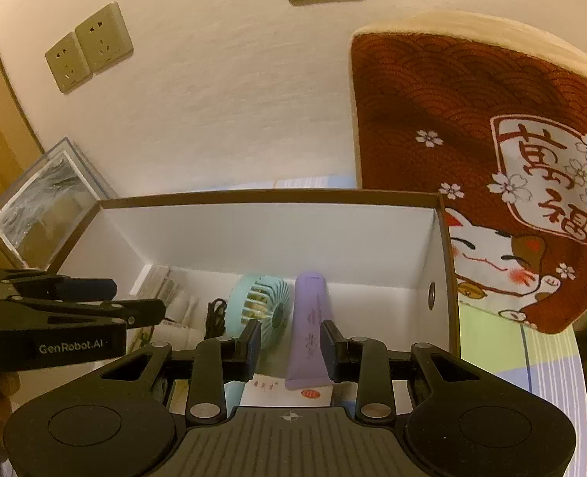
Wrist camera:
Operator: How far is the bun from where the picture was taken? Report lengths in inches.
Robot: No bun in view
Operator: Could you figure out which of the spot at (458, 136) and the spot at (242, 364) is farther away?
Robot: The spot at (458, 136)
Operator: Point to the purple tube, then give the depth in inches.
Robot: (309, 326), 8.6 inches
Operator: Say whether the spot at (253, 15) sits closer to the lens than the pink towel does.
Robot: Not in the image
